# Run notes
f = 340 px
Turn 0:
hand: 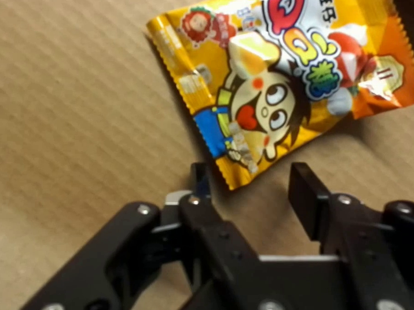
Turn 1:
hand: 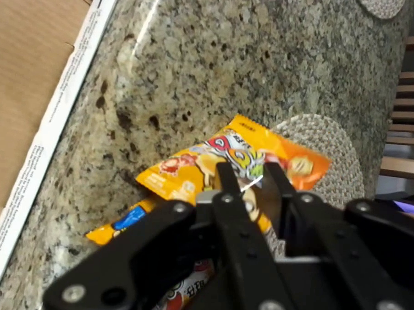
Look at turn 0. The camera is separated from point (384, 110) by 167 mm.
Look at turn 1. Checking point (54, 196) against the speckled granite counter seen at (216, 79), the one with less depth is point (54, 196).
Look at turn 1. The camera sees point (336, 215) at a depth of 124 mm.
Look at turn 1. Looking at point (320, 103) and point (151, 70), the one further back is point (320, 103).
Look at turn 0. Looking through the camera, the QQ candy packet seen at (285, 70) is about 157 mm away.
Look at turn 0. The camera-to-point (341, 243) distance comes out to 103 mm.
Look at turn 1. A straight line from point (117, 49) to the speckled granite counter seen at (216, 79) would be 85 mm long.
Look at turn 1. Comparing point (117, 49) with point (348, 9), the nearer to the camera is point (117, 49).
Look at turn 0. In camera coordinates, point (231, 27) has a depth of 154 mm.
